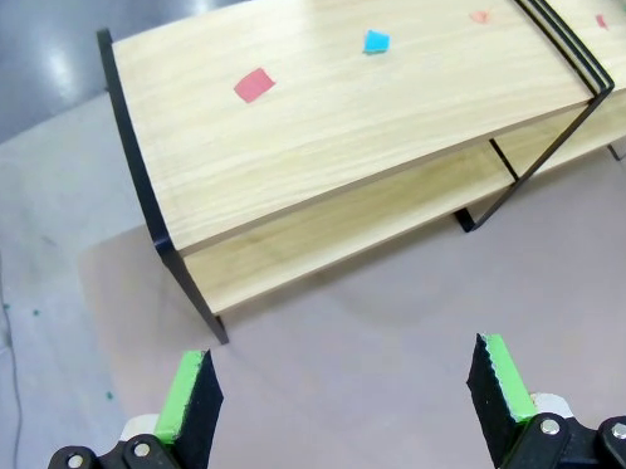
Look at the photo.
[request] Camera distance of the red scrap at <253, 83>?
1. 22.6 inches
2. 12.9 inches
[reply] 2. 12.9 inches
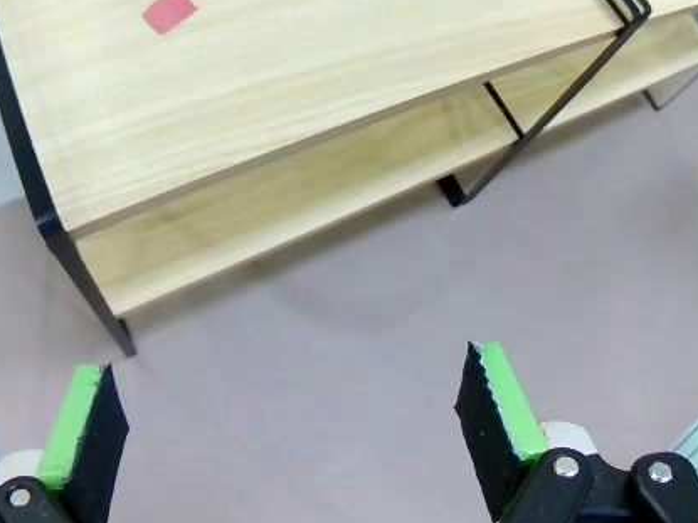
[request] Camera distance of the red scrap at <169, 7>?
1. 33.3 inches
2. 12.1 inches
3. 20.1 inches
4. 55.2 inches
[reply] 2. 12.1 inches
